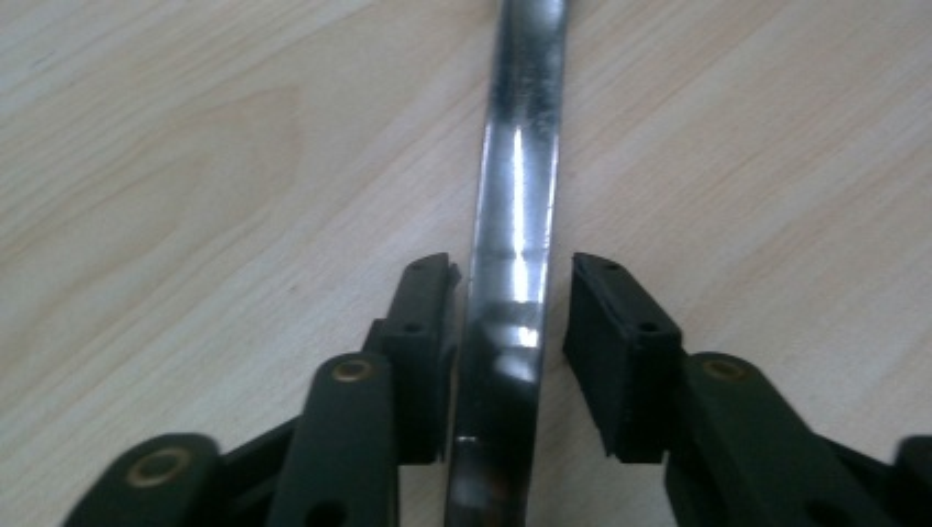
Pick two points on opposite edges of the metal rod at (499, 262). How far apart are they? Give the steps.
True span ≈ 1.4 cm
Opposite edges: (473, 260), (547, 267)
Span in the image = sqrt((547 - 473)^2 + (267 - 260)^2) = 74 px
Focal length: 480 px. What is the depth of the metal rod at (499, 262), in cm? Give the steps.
Distance = focal length * true span / span in the image = 480 * 1.4 / 74 = 9.1 cm
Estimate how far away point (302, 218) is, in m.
0.117
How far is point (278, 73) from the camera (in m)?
0.124
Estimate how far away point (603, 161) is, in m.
0.121
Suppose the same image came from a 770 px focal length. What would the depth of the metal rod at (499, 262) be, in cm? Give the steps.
Distance = focal length * true span / span in the image = 770 * 1.4 / 74 = 14.6 cm
